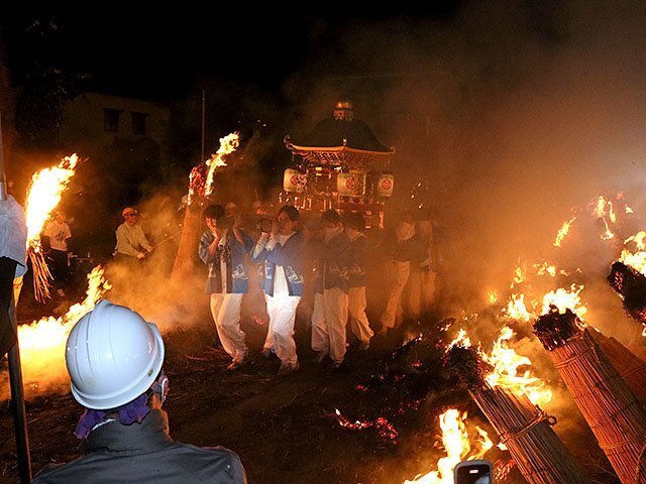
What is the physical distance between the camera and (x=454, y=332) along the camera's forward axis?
5949mm

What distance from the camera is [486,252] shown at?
1323 centimetres

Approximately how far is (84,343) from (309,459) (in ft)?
11.5

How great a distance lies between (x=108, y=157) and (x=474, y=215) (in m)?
18.4

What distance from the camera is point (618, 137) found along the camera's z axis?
38.9ft

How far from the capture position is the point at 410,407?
5.48 meters

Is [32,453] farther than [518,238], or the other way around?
[518,238]

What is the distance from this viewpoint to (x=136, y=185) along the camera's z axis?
25.0 m

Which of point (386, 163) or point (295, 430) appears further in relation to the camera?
point (386, 163)

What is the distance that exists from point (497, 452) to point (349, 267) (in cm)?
349

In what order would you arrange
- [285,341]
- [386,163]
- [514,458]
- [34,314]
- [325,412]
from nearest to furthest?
[514,458] → [325,412] → [285,341] → [34,314] → [386,163]

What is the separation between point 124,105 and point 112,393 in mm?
26913

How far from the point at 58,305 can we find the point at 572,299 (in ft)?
31.3

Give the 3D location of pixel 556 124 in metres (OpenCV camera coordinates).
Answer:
(5.80, -2.92, 12.87)

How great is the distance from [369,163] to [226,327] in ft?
25.9

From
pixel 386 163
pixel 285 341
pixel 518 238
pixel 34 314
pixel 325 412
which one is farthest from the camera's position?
pixel 386 163

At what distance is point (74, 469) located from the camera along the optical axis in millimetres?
1753

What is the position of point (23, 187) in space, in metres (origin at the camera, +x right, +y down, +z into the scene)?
(-6.75, -1.24, 11.70)

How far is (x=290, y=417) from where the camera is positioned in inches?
229

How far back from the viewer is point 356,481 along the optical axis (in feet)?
15.0

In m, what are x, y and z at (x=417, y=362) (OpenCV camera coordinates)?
(1.08, 1.38, 5.93)

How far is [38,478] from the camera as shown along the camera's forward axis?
179cm

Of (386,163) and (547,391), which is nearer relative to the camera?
(547,391)
